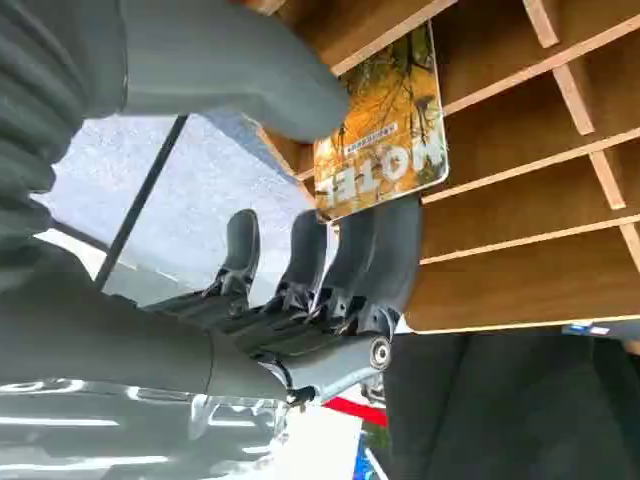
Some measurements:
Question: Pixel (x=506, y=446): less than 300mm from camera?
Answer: no

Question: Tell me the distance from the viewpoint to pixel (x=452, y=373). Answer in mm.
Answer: around 688mm

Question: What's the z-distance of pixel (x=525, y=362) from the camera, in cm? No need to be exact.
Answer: around 65cm

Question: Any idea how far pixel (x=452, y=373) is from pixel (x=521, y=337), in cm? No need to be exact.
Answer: around 12cm

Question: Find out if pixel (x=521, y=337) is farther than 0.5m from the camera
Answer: yes

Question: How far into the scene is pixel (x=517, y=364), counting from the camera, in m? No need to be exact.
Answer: around 0.65m

